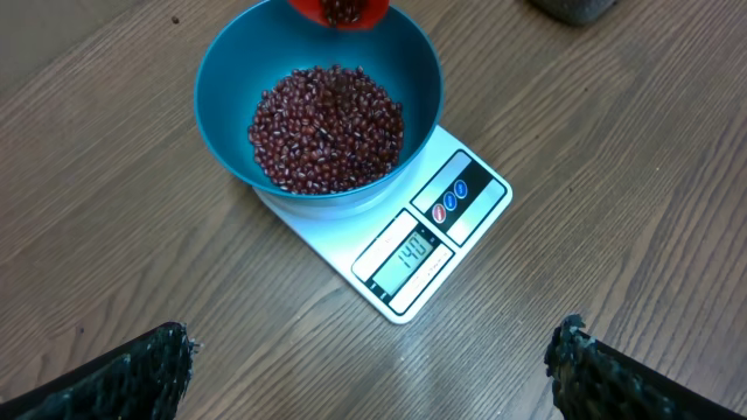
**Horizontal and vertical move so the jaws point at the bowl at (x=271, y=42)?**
left by 0.082 m / up by 0.060 m

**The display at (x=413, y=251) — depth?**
0.303 m

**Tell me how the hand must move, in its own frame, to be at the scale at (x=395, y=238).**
right by 0.016 m / down by 0.082 m / forward by 0.193 m

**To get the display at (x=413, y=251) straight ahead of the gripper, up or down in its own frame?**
down

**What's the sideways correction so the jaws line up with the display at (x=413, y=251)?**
right by 0.031 m

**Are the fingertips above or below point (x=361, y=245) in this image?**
below

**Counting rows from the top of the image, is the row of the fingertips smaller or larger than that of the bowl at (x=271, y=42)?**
larger

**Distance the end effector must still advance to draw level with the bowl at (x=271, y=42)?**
0.255 m

